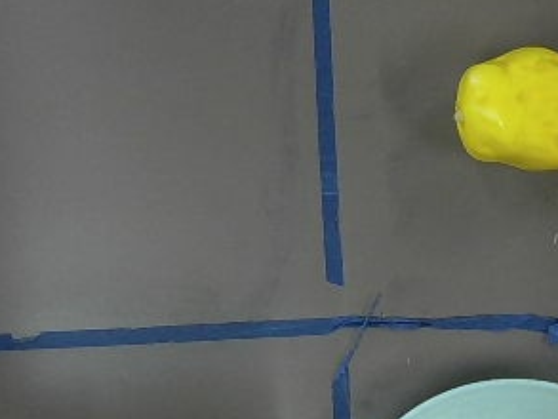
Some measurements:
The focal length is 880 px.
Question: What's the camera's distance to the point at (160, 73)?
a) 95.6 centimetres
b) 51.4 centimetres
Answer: b) 51.4 centimetres

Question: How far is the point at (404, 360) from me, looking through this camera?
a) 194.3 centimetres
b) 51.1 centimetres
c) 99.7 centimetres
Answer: b) 51.1 centimetres

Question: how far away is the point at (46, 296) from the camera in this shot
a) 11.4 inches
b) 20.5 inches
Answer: b) 20.5 inches

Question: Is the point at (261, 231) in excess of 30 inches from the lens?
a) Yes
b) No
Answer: b) No

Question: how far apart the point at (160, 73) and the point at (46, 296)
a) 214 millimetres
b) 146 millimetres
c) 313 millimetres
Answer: b) 146 millimetres

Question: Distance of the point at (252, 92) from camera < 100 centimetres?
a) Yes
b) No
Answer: a) Yes

